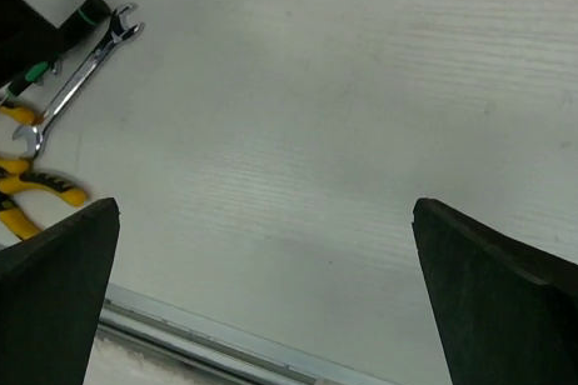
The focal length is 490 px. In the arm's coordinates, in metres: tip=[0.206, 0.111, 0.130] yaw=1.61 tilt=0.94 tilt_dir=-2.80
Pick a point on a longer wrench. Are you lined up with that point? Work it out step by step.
Longer wrench: pixel (120, 31)
Going straight down, the gripper lands at: (362, 184)
Error right in the picture ≈ -0.161 m
Error up in the picture ≈ 0.102 m
Picture right, in the arm's axes = (cos(yaw), sin(yaw)) = (cos(1.61), sin(1.61)) = (-0.039, 0.999)
Picture up, in the arm's axes = (-sin(yaw), cos(yaw)) = (-0.999, -0.039)
Move = error right · picture right + error up · picture up = -0.161 · (-0.039, 0.999) + 0.102 · (-0.999, -0.039) = (-0.096, -0.165) m
Target = tip + move = (0.206, 0.111) + (-0.096, -0.165) = (0.110, -0.054) m
Length of the move = √((-0.096)² + (-0.165)²) = 0.191 m
Lined up (within 0.02 m)? 0.191 ≥ 0.02, so no
